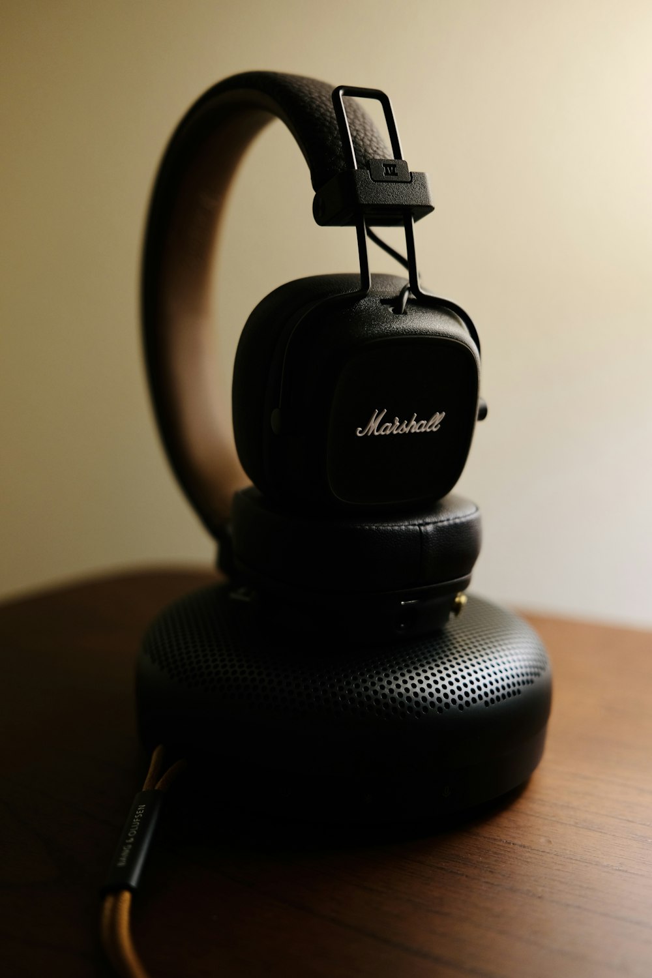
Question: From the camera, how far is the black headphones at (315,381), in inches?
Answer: 12.7 in

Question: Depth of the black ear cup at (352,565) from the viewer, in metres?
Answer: 0.337 m

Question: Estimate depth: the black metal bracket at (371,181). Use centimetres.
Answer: 32.4 cm

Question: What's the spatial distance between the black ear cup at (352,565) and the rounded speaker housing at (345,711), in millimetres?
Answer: 42 mm

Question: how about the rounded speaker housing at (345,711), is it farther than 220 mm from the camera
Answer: yes

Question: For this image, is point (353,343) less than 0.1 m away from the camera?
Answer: no

